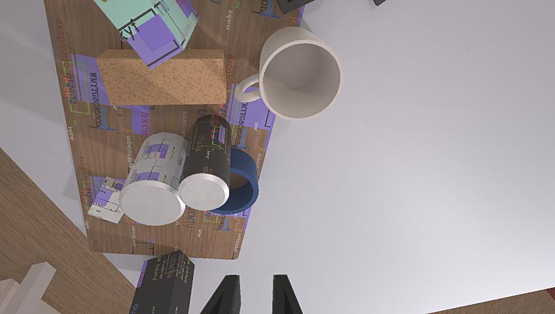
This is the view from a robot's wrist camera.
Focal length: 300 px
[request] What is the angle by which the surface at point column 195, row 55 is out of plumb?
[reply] 1 degree
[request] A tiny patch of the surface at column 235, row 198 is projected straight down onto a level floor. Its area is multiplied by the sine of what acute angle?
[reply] 0 degrees
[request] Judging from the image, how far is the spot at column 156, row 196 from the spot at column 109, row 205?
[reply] 0.17 metres
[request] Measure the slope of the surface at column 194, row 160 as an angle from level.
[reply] 90 degrees
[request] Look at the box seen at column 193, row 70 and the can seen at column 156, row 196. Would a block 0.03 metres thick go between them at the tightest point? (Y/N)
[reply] Y
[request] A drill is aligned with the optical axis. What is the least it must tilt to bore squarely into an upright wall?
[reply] 53 degrees
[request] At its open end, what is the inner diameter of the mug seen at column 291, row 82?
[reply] 0.08 metres
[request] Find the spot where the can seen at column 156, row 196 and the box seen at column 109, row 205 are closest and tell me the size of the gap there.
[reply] 0.05 metres
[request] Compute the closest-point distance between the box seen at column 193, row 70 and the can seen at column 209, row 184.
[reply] 0.03 metres
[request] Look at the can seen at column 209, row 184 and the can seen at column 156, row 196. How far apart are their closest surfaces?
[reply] 0.01 metres
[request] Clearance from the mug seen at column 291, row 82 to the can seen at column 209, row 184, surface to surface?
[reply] 0.05 metres
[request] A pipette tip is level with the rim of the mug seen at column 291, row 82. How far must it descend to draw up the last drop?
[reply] 0.07 metres
